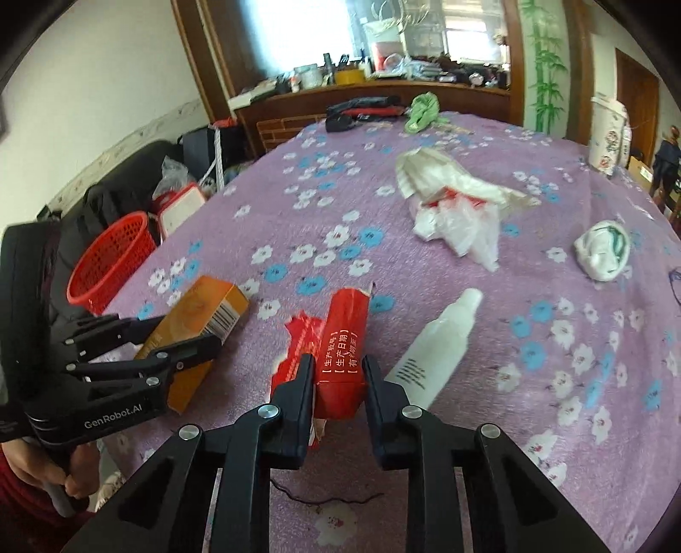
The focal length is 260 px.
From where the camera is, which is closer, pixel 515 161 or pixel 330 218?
pixel 330 218

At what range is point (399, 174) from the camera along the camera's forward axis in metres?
0.202

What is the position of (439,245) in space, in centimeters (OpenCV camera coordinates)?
(9.3, -4.3, 21.9)

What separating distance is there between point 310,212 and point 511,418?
27.6cm

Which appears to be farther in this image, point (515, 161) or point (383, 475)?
point (515, 161)

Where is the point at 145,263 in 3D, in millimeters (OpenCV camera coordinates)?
(-270, -43, 298)

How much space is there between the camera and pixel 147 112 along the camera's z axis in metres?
0.927

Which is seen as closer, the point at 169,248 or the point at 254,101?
the point at 169,248

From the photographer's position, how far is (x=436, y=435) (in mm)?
65

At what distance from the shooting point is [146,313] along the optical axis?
0.236 m

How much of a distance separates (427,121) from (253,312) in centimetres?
52.1

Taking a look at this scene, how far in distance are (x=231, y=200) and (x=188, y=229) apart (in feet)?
0.265

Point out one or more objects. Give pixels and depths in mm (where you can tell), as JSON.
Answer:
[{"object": "red mesh basket", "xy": [110, 260]}, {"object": "white-and-green wad", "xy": [604, 251]}, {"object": "torn red carton", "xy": [344, 332], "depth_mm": 117}, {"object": "white bottle", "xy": [438, 340], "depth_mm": 135}]

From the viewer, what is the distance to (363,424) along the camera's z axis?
13.8 cm

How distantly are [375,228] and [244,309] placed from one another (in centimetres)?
14.5

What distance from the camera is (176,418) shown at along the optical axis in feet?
0.500

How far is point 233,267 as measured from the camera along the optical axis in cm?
25.3

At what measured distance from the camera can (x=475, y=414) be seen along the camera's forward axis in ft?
0.413
